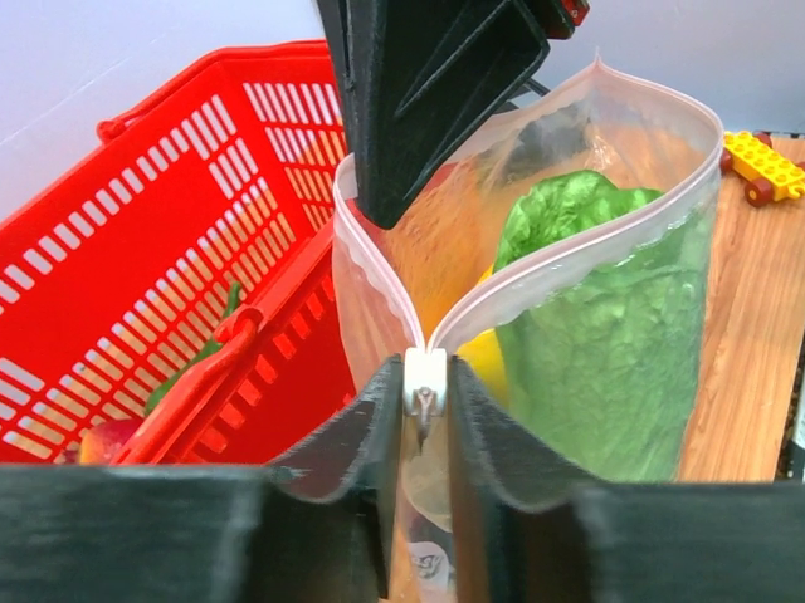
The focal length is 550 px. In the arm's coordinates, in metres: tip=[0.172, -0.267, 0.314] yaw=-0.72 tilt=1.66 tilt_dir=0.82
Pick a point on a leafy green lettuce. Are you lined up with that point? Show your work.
Leafy green lettuce: at (600, 348)
Spot straight below the gripper: (426, 370)
Error right in the picture ≈ 0.050 m
Error up in the picture ≈ 0.022 m
Picture right, in the arm's axes = (cos(yaw), sin(yaw)) = (cos(-0.72), sin(-0.72)) = (0.752, -0.659)
Picture up, in the arm's axes = (-sin(yaw), cos(yaw)) = (0.659, 0.752)
Move = error right × picture right + error up × picture up = 0.050 × (0.752, -0.659) + 0.022 × (0.659, 0.752) = (0.052, -0.016) m
Goal = tip + move = (0.172, -0.267) + (0.052, -0.016) = (0.224, -0.283) m
Distance to move = √(0.052² + (-0.016)²) = 0.054 m
Lined up (within 0.02 m)? 0.054 ≥ 0.02, so no
